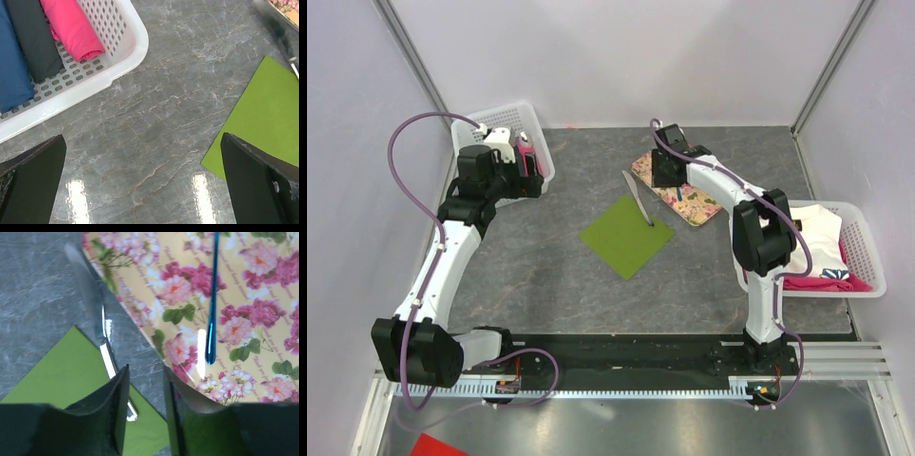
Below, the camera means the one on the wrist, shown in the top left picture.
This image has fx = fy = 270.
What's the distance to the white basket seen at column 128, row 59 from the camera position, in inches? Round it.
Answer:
11 inches.
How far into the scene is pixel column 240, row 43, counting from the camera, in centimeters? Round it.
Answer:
43 centimeters.
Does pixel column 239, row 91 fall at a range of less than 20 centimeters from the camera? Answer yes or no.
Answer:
No.
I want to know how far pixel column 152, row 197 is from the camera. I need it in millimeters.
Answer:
370 millimeters.
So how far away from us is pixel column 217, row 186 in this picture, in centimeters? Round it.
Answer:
38 centimeters.
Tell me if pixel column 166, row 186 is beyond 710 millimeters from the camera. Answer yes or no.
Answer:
No.
